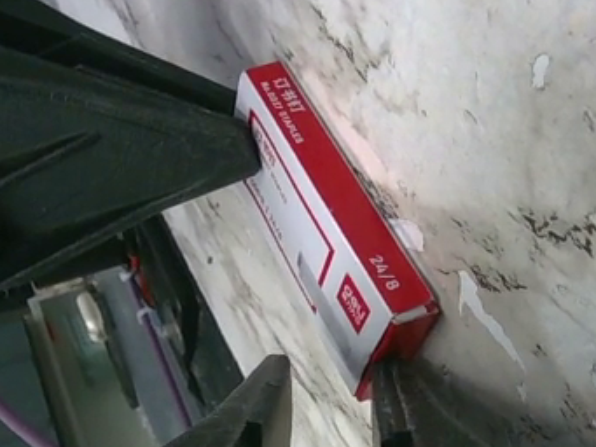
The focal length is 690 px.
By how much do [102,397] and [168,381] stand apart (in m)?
2.051

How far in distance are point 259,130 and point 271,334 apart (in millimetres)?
96

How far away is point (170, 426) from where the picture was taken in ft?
2.046

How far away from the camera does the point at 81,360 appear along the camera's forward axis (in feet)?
7.987

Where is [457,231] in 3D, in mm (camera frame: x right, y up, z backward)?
(27, -1, -116)

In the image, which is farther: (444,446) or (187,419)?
(187,419)

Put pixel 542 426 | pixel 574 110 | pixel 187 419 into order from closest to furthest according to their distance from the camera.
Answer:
pixel 574 110 → pixel 542 426 → pixel 187 419

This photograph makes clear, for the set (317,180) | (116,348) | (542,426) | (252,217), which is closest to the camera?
(542,426)

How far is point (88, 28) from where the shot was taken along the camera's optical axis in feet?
0.558

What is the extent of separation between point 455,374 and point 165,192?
0.269ft

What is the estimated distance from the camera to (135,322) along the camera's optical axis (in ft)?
2.041

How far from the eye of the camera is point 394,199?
0.133 m

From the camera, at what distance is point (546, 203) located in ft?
0.309

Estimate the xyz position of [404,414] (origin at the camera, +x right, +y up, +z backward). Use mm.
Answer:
(16, -29, -102)

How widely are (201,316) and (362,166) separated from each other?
0.224 metres

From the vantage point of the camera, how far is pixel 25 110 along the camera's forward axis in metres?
0.155

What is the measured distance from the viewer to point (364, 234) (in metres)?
0.137

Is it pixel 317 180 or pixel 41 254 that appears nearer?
pixel 317 180

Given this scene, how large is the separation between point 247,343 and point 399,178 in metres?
0.159

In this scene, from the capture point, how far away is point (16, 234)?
6.93 inches

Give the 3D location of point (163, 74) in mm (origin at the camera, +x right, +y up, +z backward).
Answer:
(-31, 35, -168)

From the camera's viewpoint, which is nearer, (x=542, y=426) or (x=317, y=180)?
(x=542, y=426)

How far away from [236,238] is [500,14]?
162 millimetres
